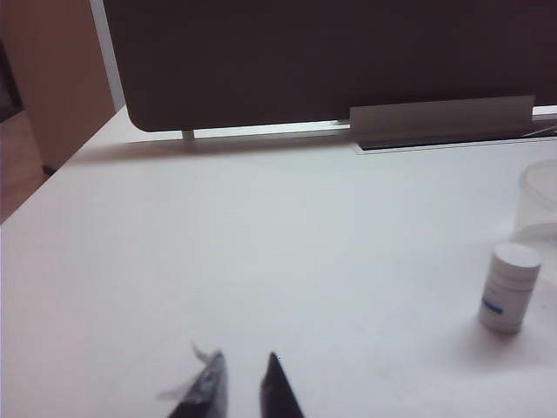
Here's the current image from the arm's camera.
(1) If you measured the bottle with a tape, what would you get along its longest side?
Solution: Probably 2.8 inches.
